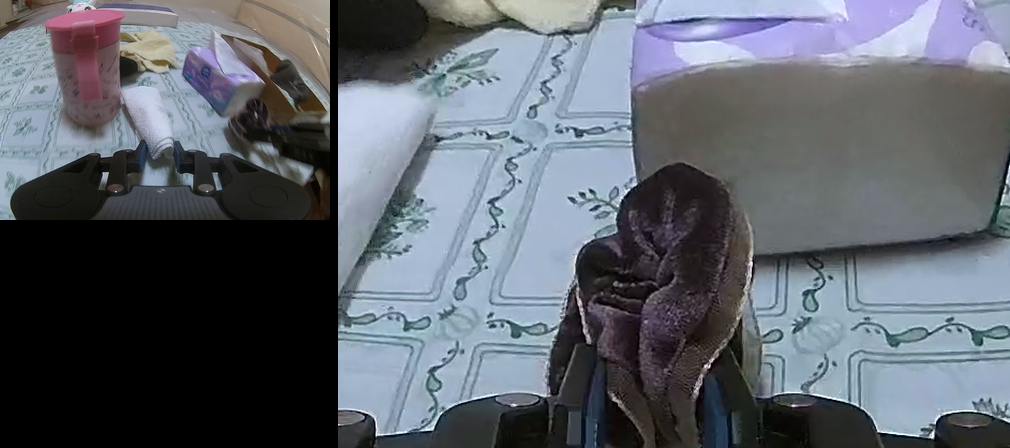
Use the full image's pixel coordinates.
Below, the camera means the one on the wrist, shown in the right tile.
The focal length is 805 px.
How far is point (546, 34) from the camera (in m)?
0.340
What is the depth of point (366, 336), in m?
0.227
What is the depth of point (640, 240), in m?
0.134
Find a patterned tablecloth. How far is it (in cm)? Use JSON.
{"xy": [504, 184], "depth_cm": 26.8}
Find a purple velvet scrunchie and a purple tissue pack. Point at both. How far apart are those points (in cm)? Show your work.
Purple velvet scrunchie: pixel (659, 280), depth ≈ 12.9 cm
Purple tissue pack: pixel (815, 55), depth ≈ 18.5 cm
Offset across the image ≈ 5.8 cm
Depth offset = 18.5 - 12.9 = 5.6 cm
Distance = sqrt(offset across the image^2 + depth offset^2) = sqrt(5.8^2 + 5.6^2) = 8.1 cm
